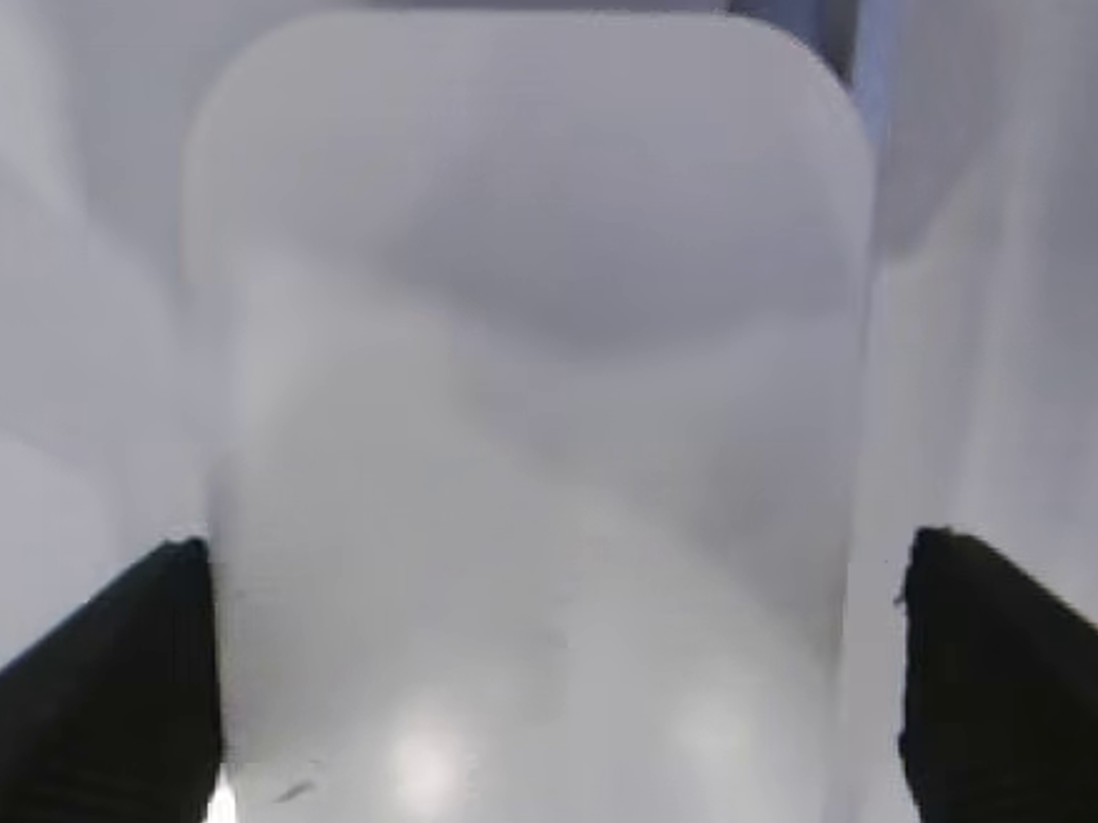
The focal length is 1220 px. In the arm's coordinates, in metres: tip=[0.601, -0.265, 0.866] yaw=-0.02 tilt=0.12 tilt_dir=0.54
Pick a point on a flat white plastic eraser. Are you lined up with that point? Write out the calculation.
Flat white plastic eraser: pixel (531, 529)
Spot straight below the gripper: (561, 614)
Error right in the image ≈ -0.003 m
Error up in the image ≈ 0.011 m
Image right, in the arm's axes = (cos(yaw), sin(yaw)) = (cos(-0.02), sin(-0.02)) = (1.000, -0.020)
Image up, in the arm's axes = (-sin(yaw), cos(yaw)) = (0.020, 1.000)
Move = error right × image right + error up × image up = -0.003 × (1.000, -0.020) + 0.011 × (0.020, 1.000) = (-0.003, 0.011) m
New position = tip + move = (0.601, -0.265) + (-0.003, 0.011) = (0.598, -0.254) m
Length of the move = √((-0.003)² + 0.011²) = 0.011 m
Lined up (within 0.02 m)? 0.011 < 0.02, so yes
